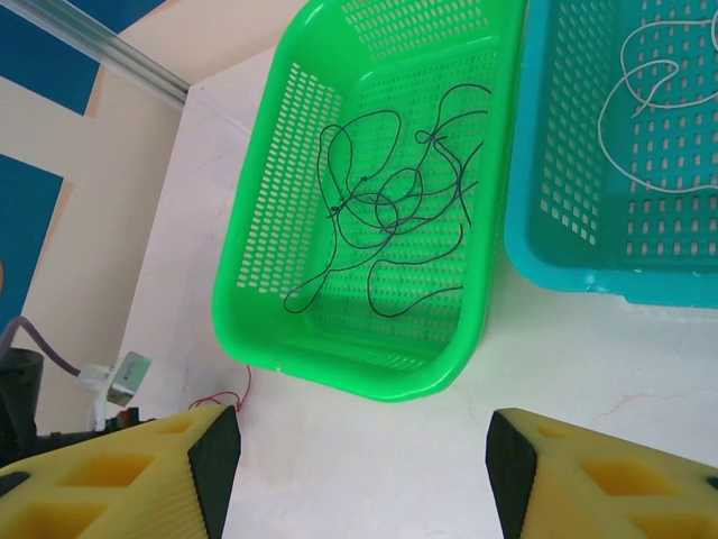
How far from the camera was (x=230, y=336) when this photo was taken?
390 mm

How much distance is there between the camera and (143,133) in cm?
78.6

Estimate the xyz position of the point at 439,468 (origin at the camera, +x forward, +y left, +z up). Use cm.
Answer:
(34.4, -6.5, -15.6)

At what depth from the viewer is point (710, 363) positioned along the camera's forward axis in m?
0.262

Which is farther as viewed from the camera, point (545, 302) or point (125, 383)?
point (125, 383)

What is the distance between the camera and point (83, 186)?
0.709 m

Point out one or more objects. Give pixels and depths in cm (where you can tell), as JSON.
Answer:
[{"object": "teal basket", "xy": [561, 168], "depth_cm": 27.5}, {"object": "pale whitish cable", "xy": [646, 103]}, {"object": "green basket", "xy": [370, 382], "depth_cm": 28.9}]

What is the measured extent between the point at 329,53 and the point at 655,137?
1.062 feet

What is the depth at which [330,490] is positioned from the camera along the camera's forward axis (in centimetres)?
39.8

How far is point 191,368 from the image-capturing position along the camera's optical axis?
1.869 feet

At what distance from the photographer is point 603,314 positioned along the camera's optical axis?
30.3 centimetres

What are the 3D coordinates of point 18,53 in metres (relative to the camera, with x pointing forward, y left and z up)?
(0.640, 0.495, 0.316)

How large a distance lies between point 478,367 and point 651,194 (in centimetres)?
17.3

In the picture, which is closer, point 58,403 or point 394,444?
point 394,444

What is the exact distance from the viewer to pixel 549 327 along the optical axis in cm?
32.2

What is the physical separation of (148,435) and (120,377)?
15.48 inches

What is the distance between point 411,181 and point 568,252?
19.1cm

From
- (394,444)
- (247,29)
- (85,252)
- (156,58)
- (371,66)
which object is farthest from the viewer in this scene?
(156,58)
